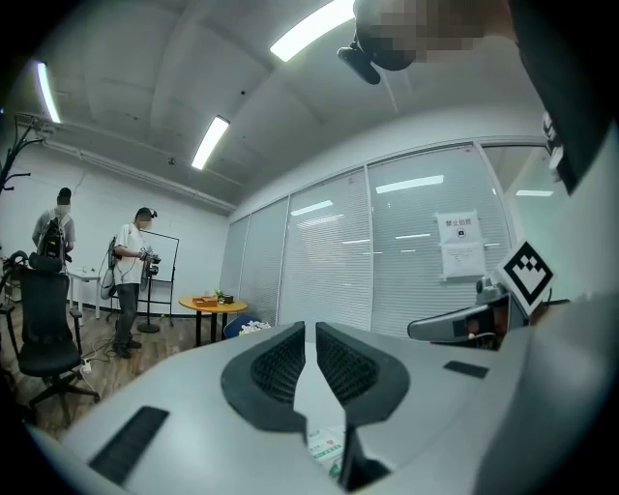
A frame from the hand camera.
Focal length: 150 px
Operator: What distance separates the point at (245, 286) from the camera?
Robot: 246 cm
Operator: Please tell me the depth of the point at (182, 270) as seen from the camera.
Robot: 276 cm
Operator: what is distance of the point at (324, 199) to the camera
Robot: 167 cm
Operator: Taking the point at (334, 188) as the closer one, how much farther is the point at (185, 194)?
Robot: 103 cm
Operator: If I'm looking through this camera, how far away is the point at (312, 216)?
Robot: 174 cm
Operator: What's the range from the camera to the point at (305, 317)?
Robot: 153 cm
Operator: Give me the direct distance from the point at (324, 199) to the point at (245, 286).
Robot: 199 cm
